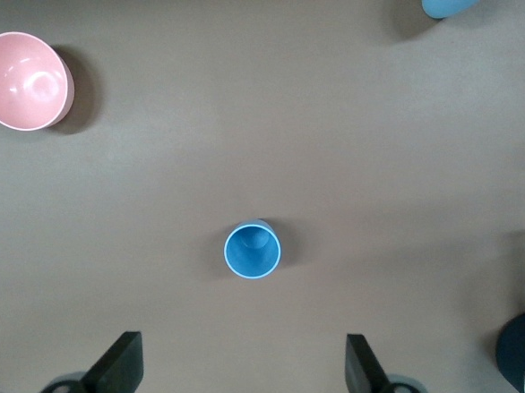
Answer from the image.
Question: depth of the cup at (253, 250)
Answer: approximately 58.0 centimetres

